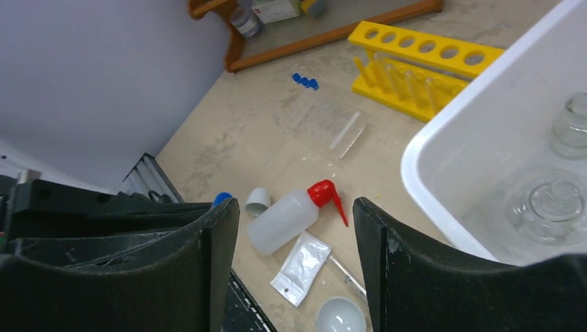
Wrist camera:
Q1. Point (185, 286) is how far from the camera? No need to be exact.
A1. 3 in.

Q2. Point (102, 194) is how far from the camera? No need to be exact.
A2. 8 in.

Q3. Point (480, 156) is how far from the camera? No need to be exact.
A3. 12 in.

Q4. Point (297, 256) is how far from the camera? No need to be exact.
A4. 18 in.

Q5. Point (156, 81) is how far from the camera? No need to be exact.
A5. 29 in.

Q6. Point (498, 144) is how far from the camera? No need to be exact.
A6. 12 in.

